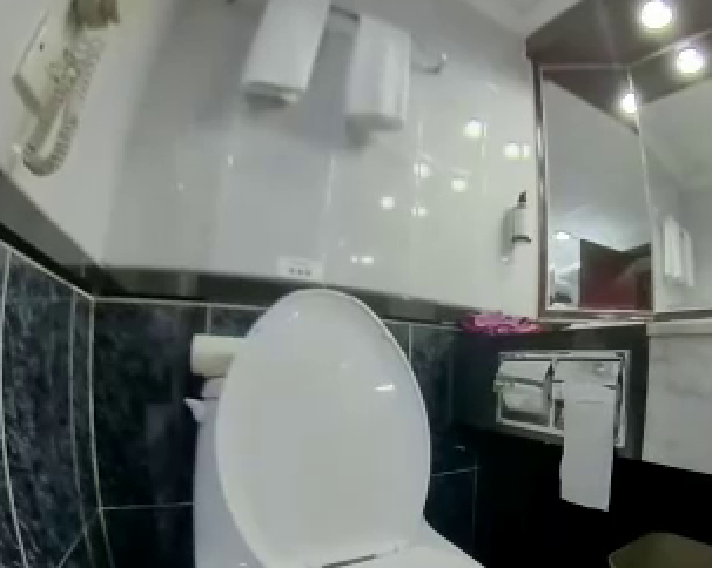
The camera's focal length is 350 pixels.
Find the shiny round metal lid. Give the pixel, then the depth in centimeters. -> I don't see a shiny round metal lid.
